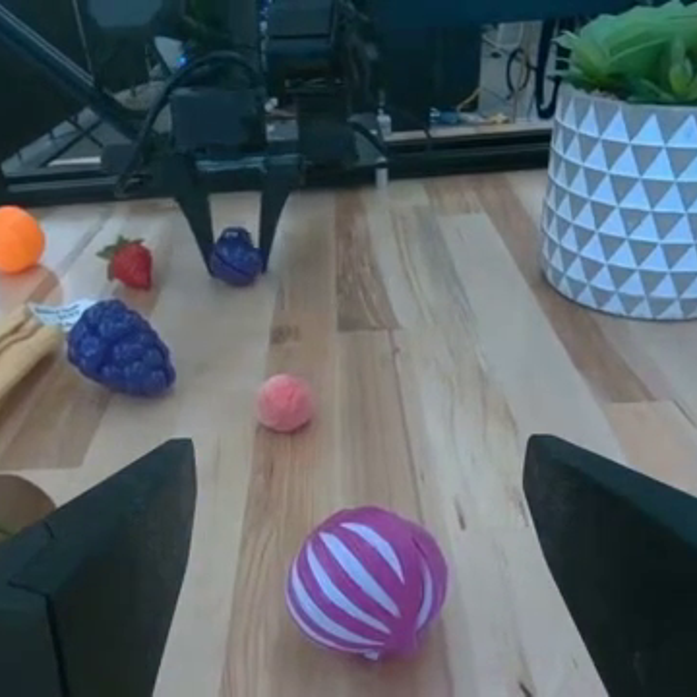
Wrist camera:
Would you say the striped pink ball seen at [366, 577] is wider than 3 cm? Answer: yes
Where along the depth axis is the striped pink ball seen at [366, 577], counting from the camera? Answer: 19.5 cm
